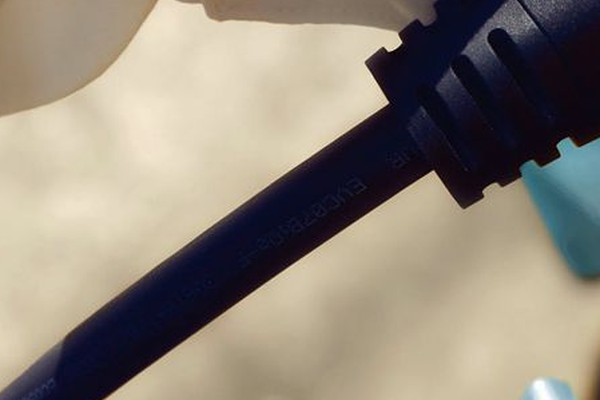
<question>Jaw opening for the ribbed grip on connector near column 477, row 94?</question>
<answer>3.9 centimeters</answer>
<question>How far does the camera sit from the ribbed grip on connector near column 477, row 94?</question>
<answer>46.2 centimeters</answer>
